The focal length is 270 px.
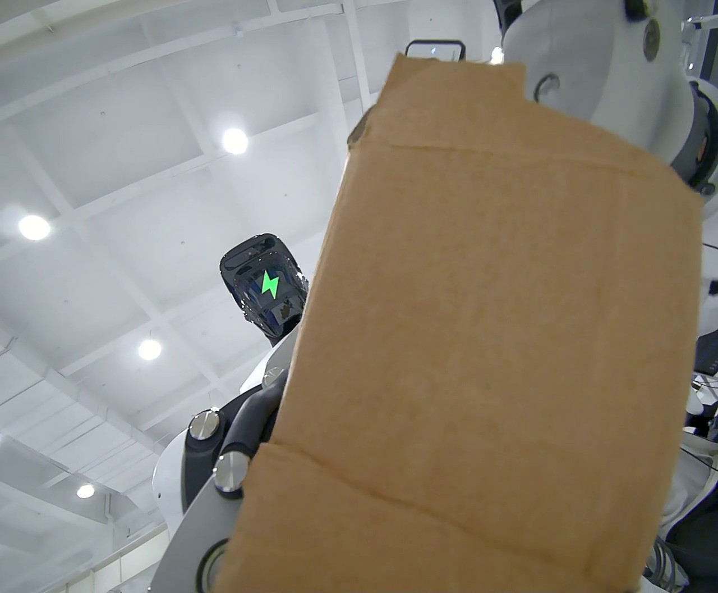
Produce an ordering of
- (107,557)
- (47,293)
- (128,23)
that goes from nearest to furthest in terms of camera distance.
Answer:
(128,23) → (47,293) → (107,557)

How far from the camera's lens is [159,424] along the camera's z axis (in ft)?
12.97

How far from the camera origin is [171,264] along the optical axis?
119.00 inches

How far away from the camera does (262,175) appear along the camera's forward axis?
2969 mm

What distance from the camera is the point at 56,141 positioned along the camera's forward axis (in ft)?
7.05

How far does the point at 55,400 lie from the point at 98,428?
2.263ft

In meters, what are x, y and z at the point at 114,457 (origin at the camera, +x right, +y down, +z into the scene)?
(-3.391, 2.481, 3.727)

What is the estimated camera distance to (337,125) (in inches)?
114.67

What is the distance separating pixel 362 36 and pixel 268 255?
334.0 centimetres

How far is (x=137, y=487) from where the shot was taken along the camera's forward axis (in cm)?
415.3

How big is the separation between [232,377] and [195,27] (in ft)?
13.49

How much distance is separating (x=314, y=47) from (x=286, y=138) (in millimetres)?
892

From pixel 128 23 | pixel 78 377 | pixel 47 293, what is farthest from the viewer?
pixel 78 377

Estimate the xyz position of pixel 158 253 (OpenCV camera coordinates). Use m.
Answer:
(-2.073, -0.371, 2.922)

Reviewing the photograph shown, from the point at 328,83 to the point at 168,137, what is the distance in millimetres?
1658

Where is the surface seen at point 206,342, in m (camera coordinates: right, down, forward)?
(-1.925, 0.757, 3.670)

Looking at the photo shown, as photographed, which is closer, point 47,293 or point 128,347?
point 47,293

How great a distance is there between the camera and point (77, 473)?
11.827 feet

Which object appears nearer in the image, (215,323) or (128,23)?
(128,23)

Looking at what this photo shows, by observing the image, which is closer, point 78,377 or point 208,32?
point 208,32

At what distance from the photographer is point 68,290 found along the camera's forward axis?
2694 mm

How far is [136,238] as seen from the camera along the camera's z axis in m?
2.77

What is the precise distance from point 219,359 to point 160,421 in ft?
4.49
